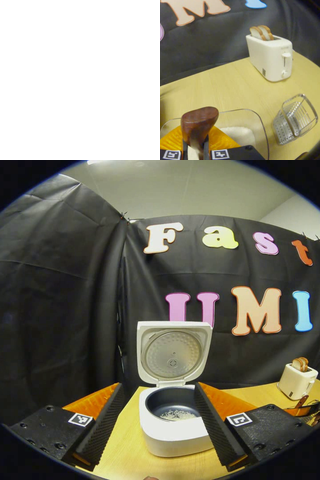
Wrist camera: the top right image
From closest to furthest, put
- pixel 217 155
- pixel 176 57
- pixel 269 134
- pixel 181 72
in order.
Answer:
pixel 217 155 → pixel 269 134 → pixel 176 57 → pixel 181 72

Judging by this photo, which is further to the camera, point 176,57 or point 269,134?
point 176,57

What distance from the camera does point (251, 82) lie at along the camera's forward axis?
1.358ft

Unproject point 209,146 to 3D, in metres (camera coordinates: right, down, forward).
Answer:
(-0.022, 0.077, 0.076)

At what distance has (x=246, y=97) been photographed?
1.145 ft

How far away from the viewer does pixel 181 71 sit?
64.4 cm

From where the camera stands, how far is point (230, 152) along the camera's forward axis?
6.6cm

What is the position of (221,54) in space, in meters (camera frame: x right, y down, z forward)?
(-0.127, -0.210, 0.681)

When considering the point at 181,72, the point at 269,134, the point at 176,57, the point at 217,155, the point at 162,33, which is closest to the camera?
the point at 217,155

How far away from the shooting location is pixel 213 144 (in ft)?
0.27

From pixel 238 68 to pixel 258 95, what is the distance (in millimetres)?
223

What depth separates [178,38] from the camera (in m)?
0.50

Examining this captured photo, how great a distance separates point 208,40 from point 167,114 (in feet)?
1.85

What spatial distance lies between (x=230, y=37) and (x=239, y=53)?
158 millimetres

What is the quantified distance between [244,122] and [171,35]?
0.68 metres

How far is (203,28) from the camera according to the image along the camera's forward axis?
20.66 inches

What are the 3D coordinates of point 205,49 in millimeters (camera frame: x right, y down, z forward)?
(-223, -243, 614)

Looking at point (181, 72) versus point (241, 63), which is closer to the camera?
point (241, 63)

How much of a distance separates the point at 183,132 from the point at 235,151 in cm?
5.4

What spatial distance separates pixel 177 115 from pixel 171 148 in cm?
29.6

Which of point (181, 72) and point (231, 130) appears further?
point (181, 72)

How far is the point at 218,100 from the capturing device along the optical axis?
34.9 cm

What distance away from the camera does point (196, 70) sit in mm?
685
